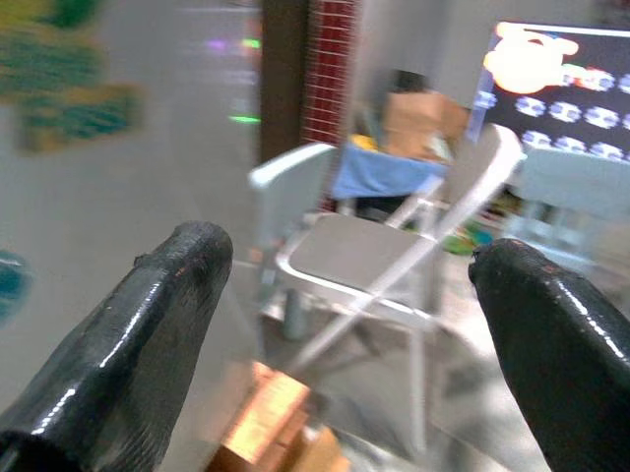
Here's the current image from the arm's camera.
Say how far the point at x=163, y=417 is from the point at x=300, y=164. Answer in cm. 80.7 centimeters.
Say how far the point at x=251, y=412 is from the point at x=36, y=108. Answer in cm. 67.4 centimeters.
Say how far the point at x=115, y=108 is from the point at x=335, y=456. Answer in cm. 83.5 centimeters.
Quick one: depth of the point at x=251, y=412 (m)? 0.776 meters.
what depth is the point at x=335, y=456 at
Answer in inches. 34.3 inches.
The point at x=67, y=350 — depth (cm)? 6.0 centimeters.
